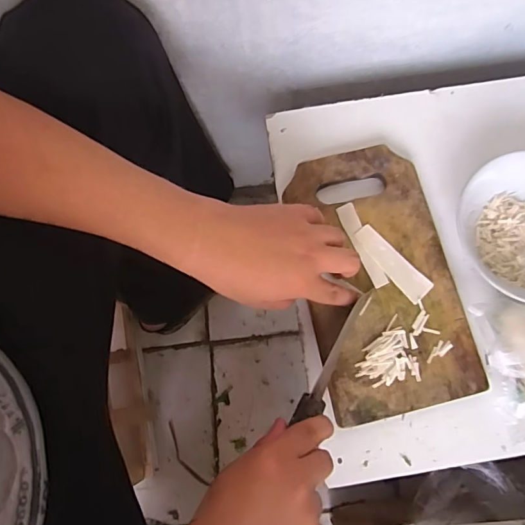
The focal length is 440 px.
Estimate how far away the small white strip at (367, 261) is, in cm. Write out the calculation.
Endpoints: (342, 205), (381, 287)
True span ≈ 9.7 cm
Span in pixels = √((381 - 342)² + (287 - 205)²) = 91 px
Distance = focal length × true span / span in pixels = 440 × 9.7 / 91 = 46.9 cm
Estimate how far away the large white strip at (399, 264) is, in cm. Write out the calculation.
Endpoints: (357, 232), (426, 296)
True span ≈ 9.9 cm
Span in pixels = √((426 - 357)² + (296 - 232)²) = 94 px
Distance = focal length × true span / span in pixels = 440 × 9.9 / 94 = 46.3 cm
